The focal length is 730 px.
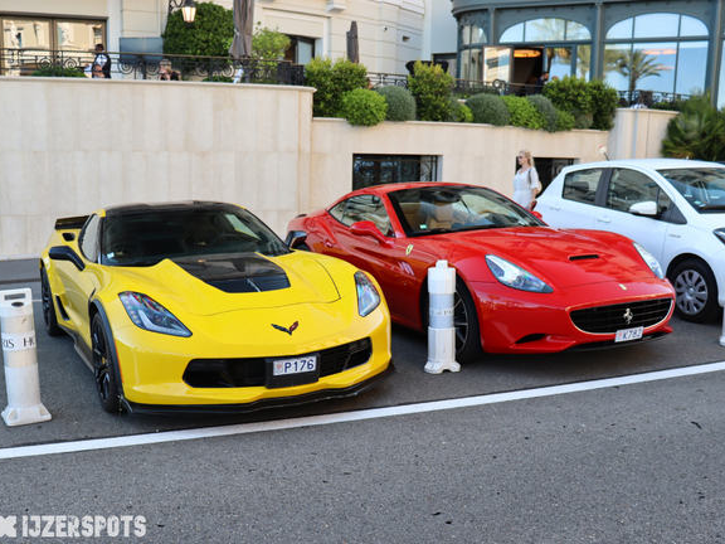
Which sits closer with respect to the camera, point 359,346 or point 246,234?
point 359,346

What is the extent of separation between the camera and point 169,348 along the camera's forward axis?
4.30m

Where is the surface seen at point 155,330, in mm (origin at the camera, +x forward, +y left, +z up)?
(4394, 1237, -350)

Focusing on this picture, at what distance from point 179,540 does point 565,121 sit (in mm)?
17406

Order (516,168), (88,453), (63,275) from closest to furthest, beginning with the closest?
1. (88,453)
2. (63,275)
3. (516,168)

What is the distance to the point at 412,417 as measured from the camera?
4700mm

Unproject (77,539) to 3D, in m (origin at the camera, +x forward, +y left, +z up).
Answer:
(3.21, 1.24, -1.17)

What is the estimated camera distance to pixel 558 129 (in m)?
18.8

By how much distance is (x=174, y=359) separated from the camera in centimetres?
429

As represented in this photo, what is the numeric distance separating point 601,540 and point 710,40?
23538mm

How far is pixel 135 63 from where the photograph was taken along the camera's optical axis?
45.5 feet

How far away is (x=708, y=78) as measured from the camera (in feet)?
75.5

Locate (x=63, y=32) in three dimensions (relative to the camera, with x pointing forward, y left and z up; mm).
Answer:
(18797, 7630, 6121)

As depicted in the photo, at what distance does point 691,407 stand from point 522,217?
2765mm

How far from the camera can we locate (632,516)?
3343 mm

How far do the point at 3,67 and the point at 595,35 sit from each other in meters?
18.0

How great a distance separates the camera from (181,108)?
1400 cm

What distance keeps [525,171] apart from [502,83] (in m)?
7.62

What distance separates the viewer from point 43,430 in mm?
4496

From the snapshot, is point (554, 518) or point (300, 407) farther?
point (300, 407)

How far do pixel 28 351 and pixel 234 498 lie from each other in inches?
71.8

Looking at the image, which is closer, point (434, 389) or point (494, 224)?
point (434, 389)

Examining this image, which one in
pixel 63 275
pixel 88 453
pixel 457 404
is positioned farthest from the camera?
pixel 63 275
